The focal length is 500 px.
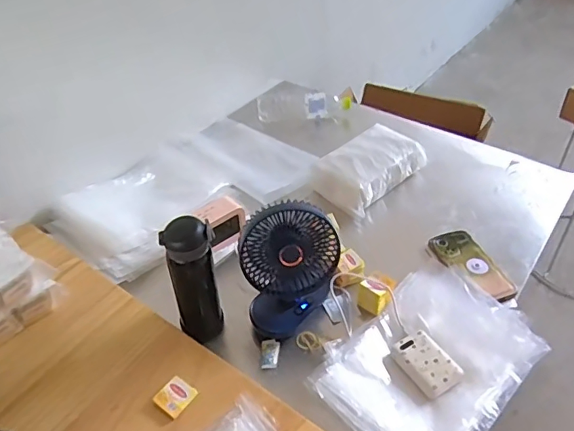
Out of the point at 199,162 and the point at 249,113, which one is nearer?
the point at 199,162

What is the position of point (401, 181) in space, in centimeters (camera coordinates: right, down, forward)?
(24.0, -7.2, 104.0)

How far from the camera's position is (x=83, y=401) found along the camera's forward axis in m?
0.658

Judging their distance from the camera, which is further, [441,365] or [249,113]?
[249,113]

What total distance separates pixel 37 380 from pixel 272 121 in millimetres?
797

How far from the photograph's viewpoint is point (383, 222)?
1035 millimetres

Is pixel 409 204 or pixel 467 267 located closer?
pixel 467 267

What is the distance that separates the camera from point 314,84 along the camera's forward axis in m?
1.591

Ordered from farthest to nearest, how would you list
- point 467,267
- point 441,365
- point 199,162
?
point 199,162, point 467,267, point 441,365

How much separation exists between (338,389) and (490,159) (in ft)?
2.422

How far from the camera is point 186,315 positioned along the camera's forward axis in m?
0.754

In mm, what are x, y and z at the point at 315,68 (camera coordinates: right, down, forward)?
(91, -466, 1575)

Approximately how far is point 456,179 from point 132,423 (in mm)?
803

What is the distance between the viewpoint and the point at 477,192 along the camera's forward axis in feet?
3.416

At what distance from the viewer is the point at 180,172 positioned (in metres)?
1.094

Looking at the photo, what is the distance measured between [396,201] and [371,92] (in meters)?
0.645

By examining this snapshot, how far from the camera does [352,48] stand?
173.4 cm

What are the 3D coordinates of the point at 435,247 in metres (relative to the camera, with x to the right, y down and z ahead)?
(0.273, 0.058, 0.912)

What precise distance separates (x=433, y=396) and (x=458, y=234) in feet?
1.122

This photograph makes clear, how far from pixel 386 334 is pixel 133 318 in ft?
1.277

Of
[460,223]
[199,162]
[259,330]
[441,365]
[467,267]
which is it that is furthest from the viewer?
[199,162]

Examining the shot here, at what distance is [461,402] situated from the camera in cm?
67.7

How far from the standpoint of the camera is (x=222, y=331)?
0.803 metres
